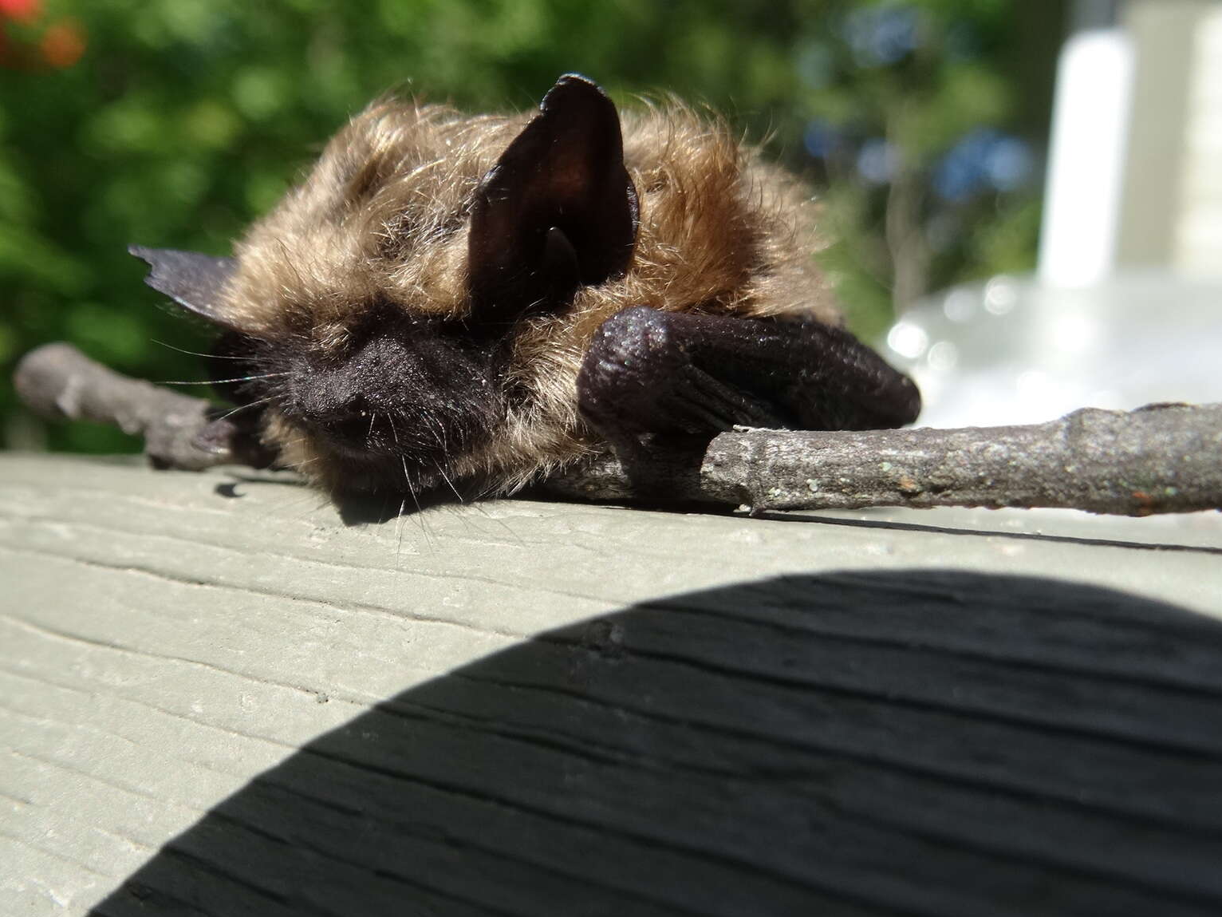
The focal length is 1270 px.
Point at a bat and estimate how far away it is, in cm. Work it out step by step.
Pixel: (522, 303)
Endpoints: (150, 283), (823, 290)
Size in pixels = √((823 − 150)² + (290 − 283)²) = 673 px
True size ≈ 4.8 cm
Depth = focal length × true size ÷ size in pixels = 1270 × 4.8 ÷ 673 = 9.1 cm
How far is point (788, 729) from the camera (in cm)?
6.0
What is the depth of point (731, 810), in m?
0.06
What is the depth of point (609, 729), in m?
0.06
